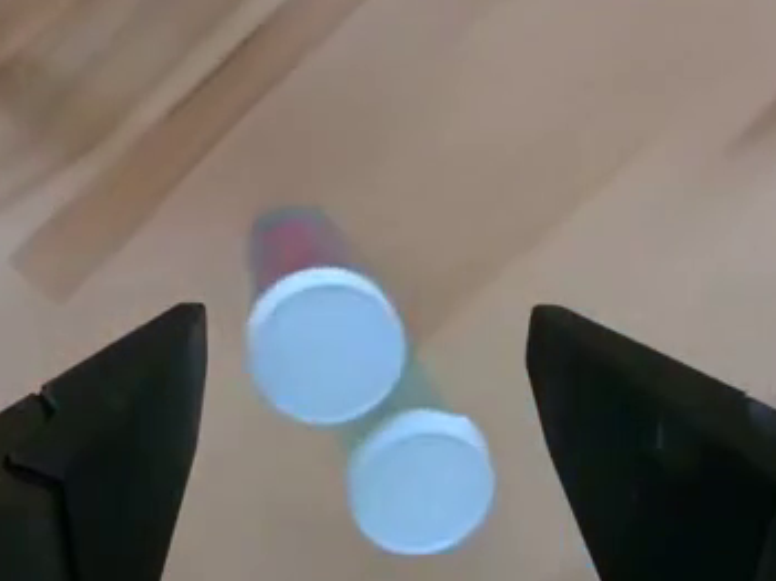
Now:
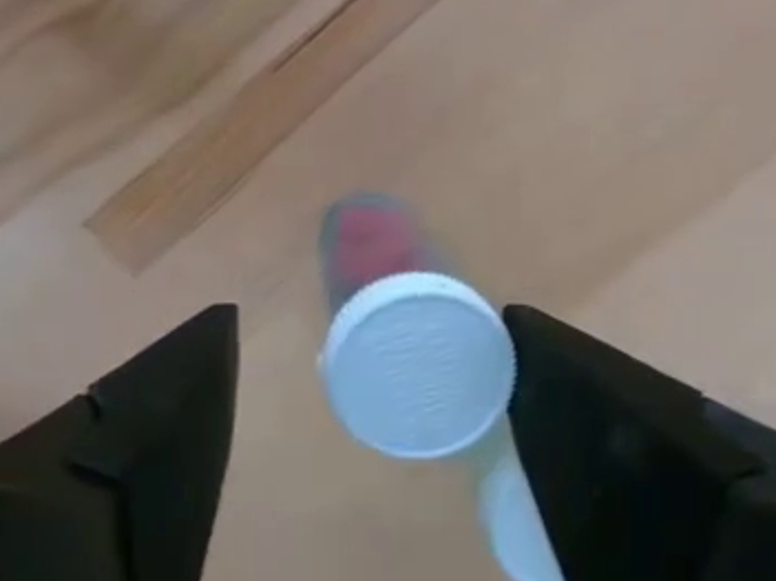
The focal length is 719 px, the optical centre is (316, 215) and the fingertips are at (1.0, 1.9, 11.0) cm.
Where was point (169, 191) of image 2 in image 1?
[87, 224]
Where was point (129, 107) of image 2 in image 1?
[46, 153]
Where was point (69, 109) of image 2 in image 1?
out of view
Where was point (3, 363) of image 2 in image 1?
out of view
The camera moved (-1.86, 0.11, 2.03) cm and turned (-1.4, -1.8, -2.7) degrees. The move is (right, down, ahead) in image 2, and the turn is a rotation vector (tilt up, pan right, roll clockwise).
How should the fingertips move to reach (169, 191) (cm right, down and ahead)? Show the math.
Match in image 1: (87, 224)
Lens distortion: small
Corrected for the turn = (87, 224) rotated by (1.4, 1.8, 2.7) degrees = (112, 196)
Parallax in x = 112 − 169 = -57 px
Pixels from centre = 112 − 316 = -204 px
Depth = (focal length × move right − pixels from centre × move ahead) / parallax = (719 × (-1.86) − (-204) × 2.03) / (-57) = (-1337.34 − (-414.12)) / (-57) = -923.22 / (-57) = 16.2 cm
Right of the camera = (x − centre x) × depth / focal length = (169 − 316) × 16.2 / 719 = -3.3 cm
Down from the camera = (y − centre y) × depth / focal length = (191 − 215) × 16.2 / 719 = -0.5 cm
From the fingertips = (right, down, depth) − fingertips = (-3.3, -0.5, 16.2) − (1.0, 1.9, 11.0) = (-4.3, -2.4, 5.2) cm
Would closing now pinch that exact spot? no
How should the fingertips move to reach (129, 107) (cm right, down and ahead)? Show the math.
Match in image 1: (46, 153)
Lens distortion: small
Corrected for the turn = (46, 153) rotated by (1.4, 1.8, 2.7) degrees = (74, 124)
Parallax in x = 74 − 129 = -55 px
Pixels from centre = 74 − 316 = -242 px
Depth = (focal length × move right − pixels from centre × move ahead) / parallax = (719 × (-1.86) − (-242) × 2.03) / (-55) = (-1337.34 − (-491.26)) / (-55) = -846.08 / (-55) = 15.4 cm
Right of the camera = (x − centre x) × depth / focal length = (129 − 316) × 15.4 / 719 = -4.0 cm
Down from the camera = (y − centre y) × depth / focal length = (107 − 215) × 15.4 / 719 = -2.3 cm
From the fingertips = (right, down, depth) − fingertips = (-4.0, -2.3, 15.4) − (1.0, 1.9, 11.0) = (-5.0, -4.2, 4.4) cm
Would closing now pinch that exact spot? no
